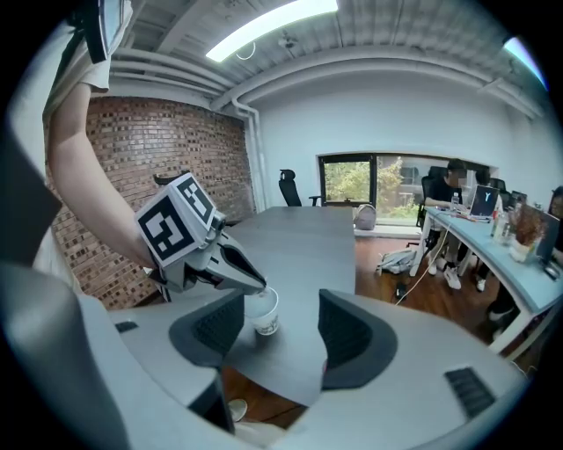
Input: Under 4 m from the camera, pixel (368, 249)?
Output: Yes
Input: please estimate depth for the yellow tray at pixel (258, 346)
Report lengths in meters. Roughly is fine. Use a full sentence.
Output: I can't see the yellow tray here.
